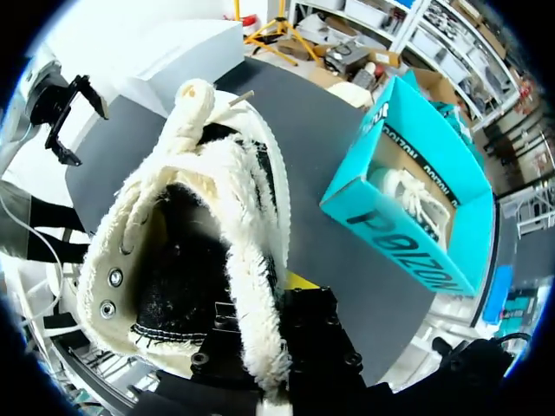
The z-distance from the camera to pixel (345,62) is 41.9 inches.
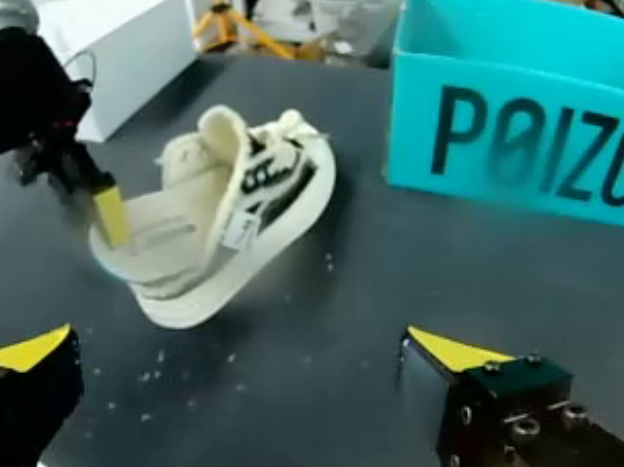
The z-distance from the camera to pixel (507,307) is 14.0 inches.
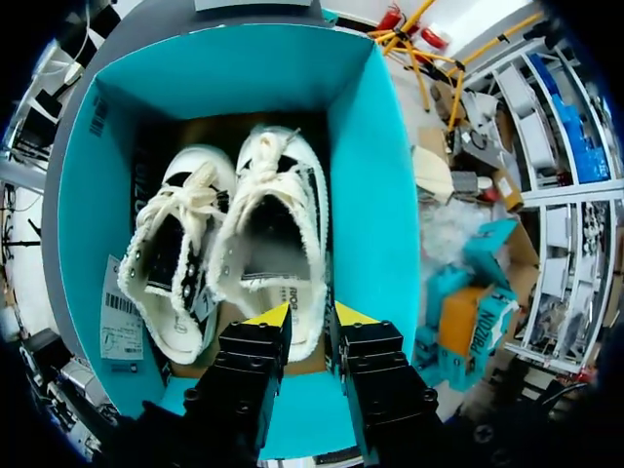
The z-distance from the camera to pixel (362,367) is 2.7 inches.
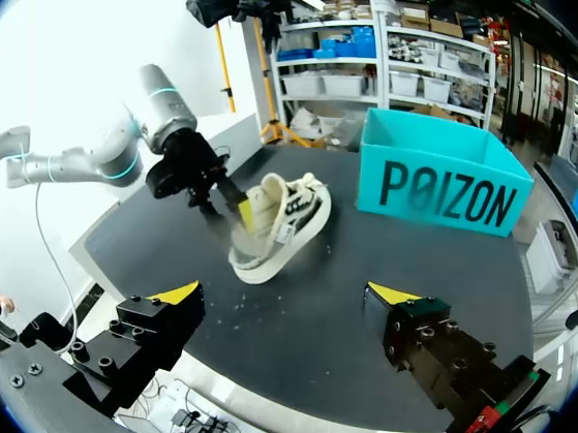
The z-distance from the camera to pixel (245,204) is 11.9 inches.
